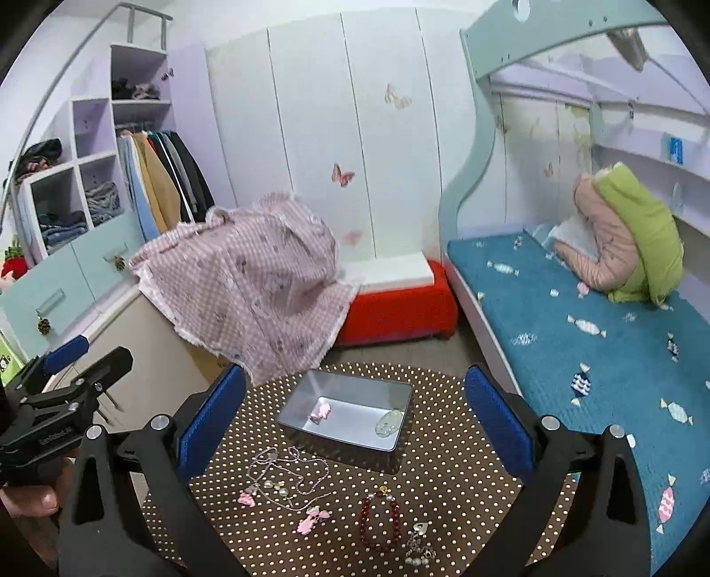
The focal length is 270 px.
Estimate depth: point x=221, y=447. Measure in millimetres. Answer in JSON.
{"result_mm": 320}
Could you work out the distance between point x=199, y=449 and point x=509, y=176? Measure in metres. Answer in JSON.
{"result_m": 1.67}
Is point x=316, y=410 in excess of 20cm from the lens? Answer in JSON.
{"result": true}
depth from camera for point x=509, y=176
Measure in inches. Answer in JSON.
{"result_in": 50}
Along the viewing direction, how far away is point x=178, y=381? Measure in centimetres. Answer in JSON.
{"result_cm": 96}
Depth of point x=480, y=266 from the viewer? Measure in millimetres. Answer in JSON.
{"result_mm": 1201}
